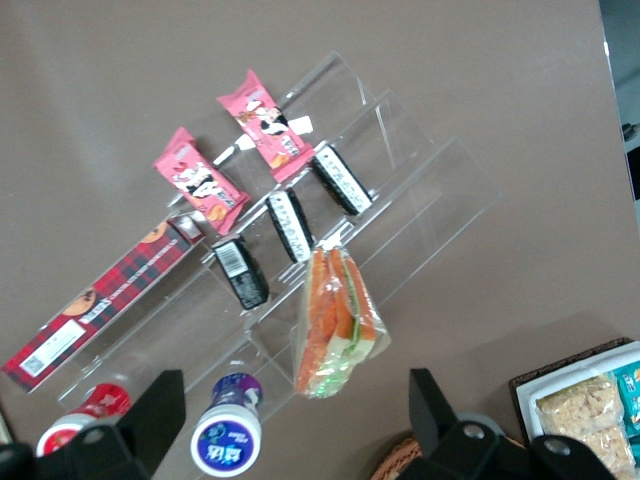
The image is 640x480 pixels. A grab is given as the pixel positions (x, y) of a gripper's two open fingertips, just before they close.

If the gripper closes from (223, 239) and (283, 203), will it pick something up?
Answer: No

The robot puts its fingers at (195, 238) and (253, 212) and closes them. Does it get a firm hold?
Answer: No

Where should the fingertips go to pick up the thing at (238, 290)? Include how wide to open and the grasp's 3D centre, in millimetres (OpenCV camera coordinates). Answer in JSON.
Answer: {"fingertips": [[223, 281], [267, 259]], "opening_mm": 52, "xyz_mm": [-84, 32, 412]}

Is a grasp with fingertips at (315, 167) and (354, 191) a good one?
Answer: No

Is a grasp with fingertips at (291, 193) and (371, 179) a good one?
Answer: No

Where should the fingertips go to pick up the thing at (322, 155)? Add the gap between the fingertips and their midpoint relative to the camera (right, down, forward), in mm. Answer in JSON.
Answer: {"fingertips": [[318, 197], [356, 167]], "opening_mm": 52, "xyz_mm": [14, -61, 410]}

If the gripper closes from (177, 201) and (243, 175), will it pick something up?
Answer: Yes

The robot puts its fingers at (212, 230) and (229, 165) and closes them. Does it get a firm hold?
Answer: No

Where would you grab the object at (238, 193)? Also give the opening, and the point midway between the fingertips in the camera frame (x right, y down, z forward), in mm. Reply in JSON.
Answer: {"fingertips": [[183, 201], [224, 163]], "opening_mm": 69, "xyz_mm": [-148, -71, 472]}

